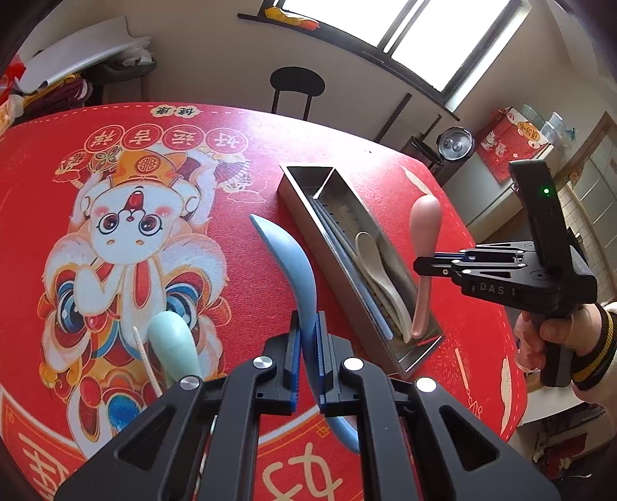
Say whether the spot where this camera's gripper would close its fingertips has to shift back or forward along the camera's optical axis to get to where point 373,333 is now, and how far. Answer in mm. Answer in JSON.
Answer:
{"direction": "forward", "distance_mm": 85}

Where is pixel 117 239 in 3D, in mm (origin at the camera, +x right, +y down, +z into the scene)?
(-197, -18, 190)

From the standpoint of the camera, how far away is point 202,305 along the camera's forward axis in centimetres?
20.0

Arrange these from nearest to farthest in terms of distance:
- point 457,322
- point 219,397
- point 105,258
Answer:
point 219,397 → point 105,258 → point 457,322

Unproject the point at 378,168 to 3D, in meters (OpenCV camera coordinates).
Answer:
(0.162, -0.196, 0.491)

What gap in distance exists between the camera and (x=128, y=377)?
0.445 feet

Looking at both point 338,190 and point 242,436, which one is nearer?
point 242,436

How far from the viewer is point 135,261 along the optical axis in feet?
0.623

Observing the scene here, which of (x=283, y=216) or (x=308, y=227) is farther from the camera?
(x=283, y=216)

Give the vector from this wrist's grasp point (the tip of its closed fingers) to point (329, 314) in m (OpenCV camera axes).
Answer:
(0.024, 0.027, 0.116)

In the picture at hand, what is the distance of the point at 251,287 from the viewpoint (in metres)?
0.229

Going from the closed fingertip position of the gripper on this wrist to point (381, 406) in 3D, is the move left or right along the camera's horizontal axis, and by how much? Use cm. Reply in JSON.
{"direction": "right", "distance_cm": 2.1}

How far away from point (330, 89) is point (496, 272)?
4.143 feet

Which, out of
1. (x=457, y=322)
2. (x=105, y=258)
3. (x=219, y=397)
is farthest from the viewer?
(x=457, y=322)

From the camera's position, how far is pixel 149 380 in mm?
144

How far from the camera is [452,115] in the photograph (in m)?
1.249

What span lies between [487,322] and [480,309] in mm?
35

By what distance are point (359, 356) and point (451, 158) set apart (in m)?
1.522

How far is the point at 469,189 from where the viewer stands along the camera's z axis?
1.502 m

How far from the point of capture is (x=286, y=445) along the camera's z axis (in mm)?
158

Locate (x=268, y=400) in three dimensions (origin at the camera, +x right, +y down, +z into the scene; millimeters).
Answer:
(-12, 44, 63)

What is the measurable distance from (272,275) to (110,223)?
0.194m

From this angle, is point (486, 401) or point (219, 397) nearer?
point (219, 397)

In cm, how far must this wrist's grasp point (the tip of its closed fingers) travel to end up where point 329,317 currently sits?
12.1

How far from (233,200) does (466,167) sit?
1950mm

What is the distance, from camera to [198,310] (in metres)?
0.195

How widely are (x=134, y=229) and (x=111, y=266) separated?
1.92 inches
